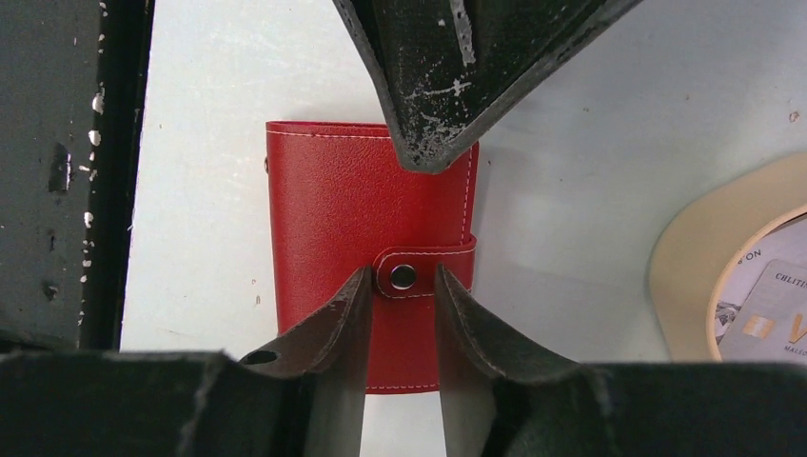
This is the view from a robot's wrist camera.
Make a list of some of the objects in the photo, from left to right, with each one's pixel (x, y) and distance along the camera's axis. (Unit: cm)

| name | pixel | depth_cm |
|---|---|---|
| red leather wallet | [342, 201] | 14.0 |
| beige round container | [692, 261] | 14.9 |
| gray card | [771, 324] | 16.1 |

